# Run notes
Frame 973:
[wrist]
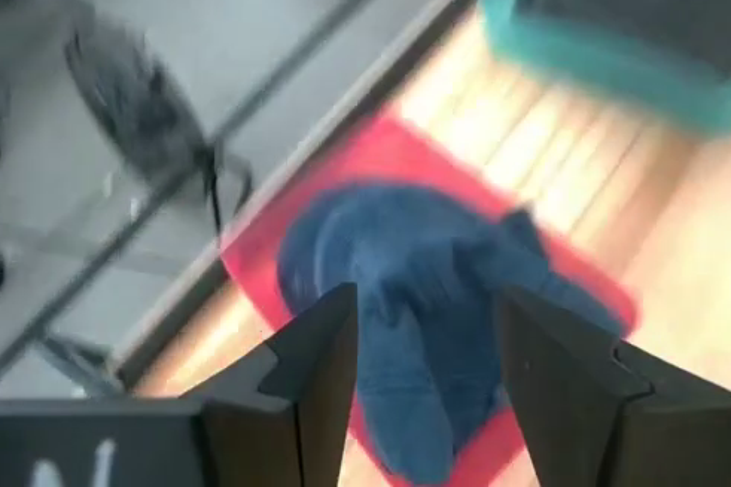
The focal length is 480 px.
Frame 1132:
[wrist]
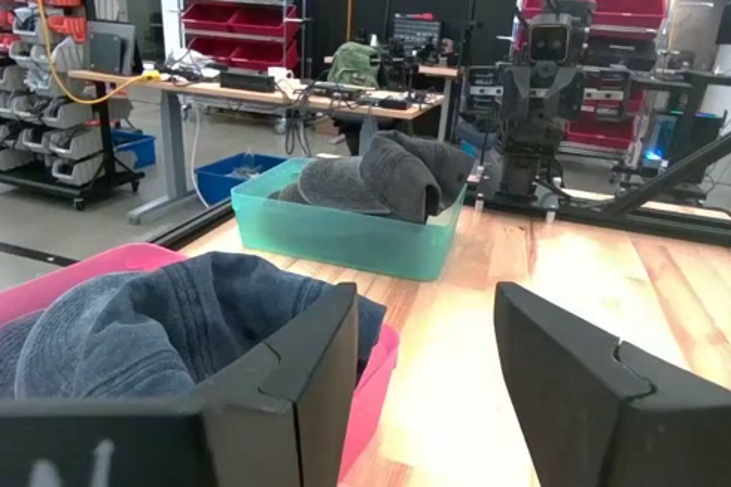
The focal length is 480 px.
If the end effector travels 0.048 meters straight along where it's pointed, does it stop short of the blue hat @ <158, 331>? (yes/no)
yes
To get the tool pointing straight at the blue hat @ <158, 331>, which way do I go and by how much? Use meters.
0.115 meters left, 0.067 meters down
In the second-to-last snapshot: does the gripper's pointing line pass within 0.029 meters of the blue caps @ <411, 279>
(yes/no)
no
